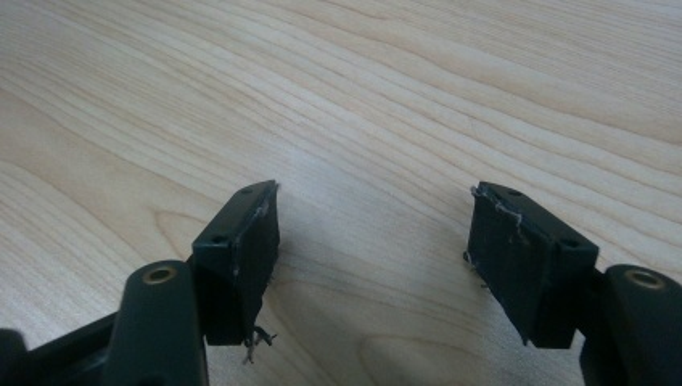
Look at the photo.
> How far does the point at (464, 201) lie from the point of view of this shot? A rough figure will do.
117 mm.
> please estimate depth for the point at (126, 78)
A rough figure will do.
145 mm from the camera.
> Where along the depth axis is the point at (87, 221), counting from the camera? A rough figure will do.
It's 113 mm away.
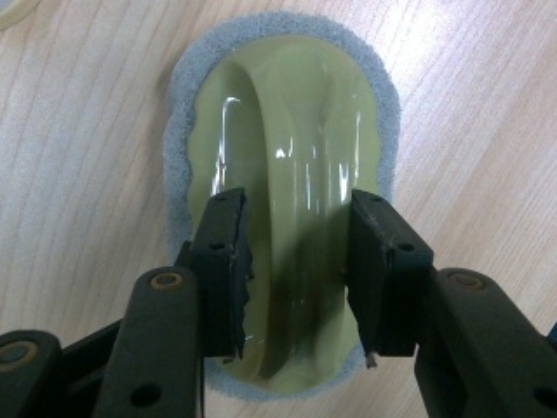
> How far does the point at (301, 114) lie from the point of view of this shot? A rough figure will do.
94 mm.
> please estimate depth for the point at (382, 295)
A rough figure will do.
78 mm from the camera.
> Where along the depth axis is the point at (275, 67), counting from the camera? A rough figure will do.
It's 94 mm away.
